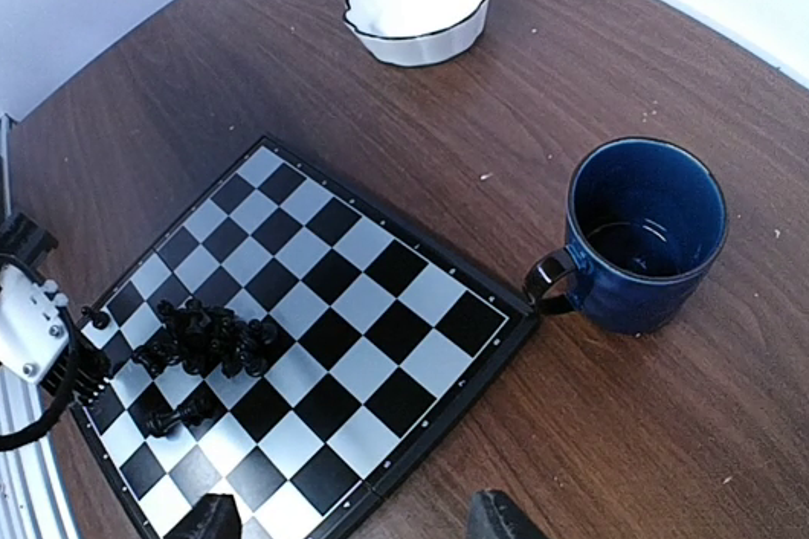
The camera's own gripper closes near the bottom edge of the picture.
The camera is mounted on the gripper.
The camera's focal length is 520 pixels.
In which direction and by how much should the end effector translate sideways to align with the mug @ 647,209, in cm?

Right by 18.4 centimetres.

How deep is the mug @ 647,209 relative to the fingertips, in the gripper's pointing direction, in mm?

206 millimetres.

